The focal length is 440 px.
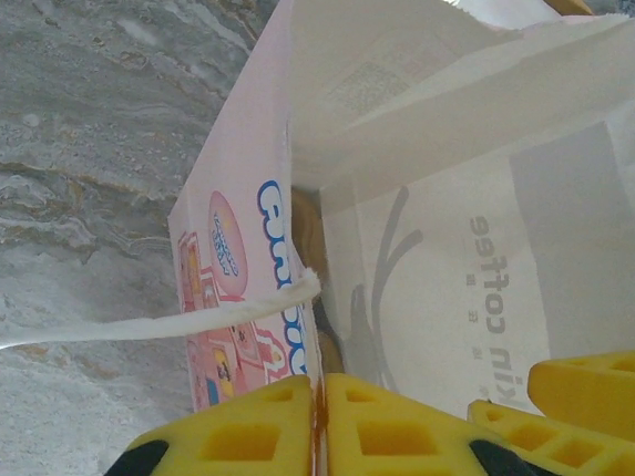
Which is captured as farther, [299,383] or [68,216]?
[68,216]

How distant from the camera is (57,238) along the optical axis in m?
0.323

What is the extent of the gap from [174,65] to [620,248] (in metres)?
0.356

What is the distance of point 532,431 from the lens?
0.108 m

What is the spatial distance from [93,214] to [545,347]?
12.48 inches

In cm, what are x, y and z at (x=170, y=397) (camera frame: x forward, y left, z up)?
(34.1, 11.6, -12.6)

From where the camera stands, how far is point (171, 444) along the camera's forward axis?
62 millimetres

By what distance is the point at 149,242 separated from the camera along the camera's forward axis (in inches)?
13.75

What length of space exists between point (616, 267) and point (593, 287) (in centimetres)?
1.1

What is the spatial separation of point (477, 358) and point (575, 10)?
1.704ft

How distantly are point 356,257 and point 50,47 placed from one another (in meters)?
0.292

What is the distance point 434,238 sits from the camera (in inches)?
9.06

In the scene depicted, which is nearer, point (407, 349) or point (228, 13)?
point (407, 349)

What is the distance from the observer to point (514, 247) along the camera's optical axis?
0.612 ft

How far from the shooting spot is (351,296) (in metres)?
0.318

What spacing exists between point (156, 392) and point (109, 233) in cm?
13.0

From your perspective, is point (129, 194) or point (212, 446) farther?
point (129, 194)

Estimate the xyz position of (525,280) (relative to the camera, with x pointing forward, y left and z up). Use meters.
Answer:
(0.183, -0.088, -0.018)

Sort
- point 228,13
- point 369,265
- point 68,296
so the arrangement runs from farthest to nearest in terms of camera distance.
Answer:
1. point 228,13
2. point 68,296
3. point 369,265

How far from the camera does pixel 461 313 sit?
0.217 metres

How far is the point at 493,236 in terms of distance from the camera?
0.195m

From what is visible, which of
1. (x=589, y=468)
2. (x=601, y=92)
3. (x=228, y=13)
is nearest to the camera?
(x=589, y=468)

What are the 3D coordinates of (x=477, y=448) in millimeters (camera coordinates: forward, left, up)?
(61, -22, -30)
